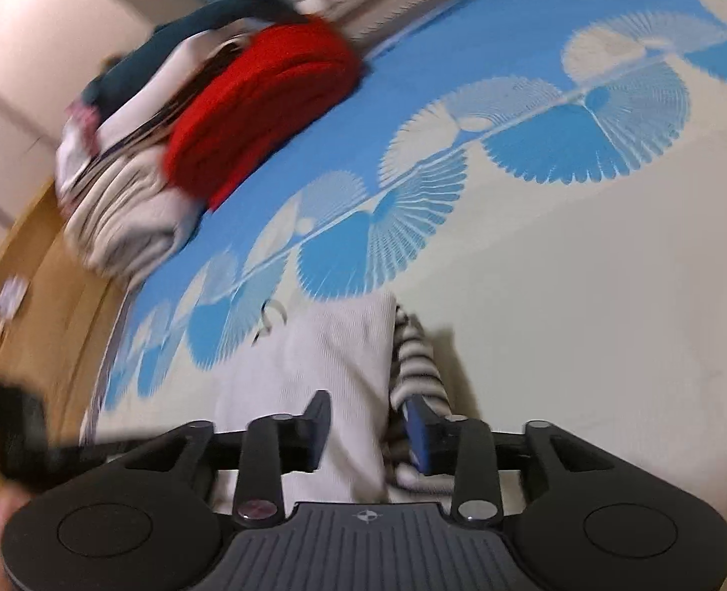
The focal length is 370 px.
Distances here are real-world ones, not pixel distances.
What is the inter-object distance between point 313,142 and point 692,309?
739mm

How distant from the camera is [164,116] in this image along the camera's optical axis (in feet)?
2.713

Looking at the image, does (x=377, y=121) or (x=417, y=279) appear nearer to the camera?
(x=417, y=279)

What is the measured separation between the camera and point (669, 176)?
0.721ft

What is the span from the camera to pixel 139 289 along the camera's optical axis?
3.789 feet

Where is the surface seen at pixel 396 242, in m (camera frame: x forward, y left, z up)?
(0.403, -0.035, 0.057)

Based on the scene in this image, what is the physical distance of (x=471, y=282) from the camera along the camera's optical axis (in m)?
0.311

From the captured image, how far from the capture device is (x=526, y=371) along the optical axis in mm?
238

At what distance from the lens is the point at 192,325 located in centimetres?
67.8

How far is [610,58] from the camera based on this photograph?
320mm

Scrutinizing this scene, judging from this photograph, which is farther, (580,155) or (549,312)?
(580,155)

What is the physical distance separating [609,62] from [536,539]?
508 mm

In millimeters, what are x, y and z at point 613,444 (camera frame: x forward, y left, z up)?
(174, -149, -87)

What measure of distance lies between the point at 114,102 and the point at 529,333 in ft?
4.090

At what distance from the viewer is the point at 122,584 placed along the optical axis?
0.032 meters

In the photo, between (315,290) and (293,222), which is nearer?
(315,290)

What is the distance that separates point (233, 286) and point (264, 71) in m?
0.480

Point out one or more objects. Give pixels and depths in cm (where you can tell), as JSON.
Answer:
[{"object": "red folded blanket", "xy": [262, 103], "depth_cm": 75.2}, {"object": "wooden floor", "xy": [27, 258]}, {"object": "black-and-white striped layer underneath", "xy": [417, 358]}]
